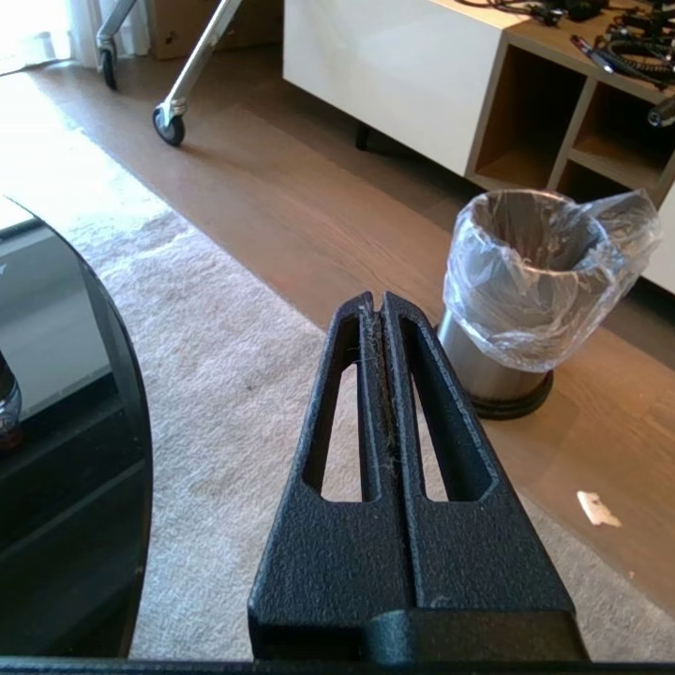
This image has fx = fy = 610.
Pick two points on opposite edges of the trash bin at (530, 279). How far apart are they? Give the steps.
True span ≈ 23.3 cm
Edge pixels: (455, 223), (594, 328)
Span in the image = √((594 - 455)² + (328 - 223)²) = 174 px
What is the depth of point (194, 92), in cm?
172.6
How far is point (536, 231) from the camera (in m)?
0.92
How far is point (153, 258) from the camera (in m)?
1.22
